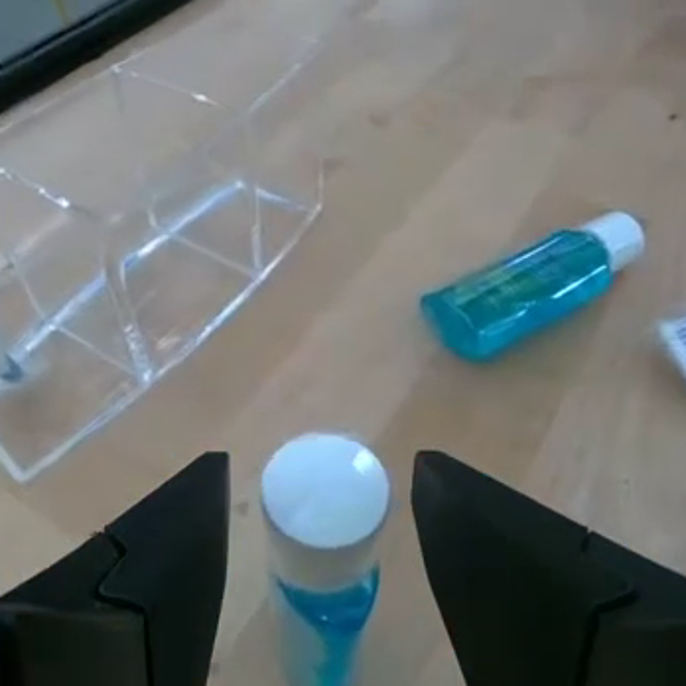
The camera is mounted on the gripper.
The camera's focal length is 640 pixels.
Query: If every pixel's x were replaced by width minus x, which side would the white cap at pixel <616, 227> land on, left or right?
Result: left
Query: If the image were flipped top to bottom before planning, on which side, right or left, would the teal bottle at pixel <515, 296> appear?
Result: right
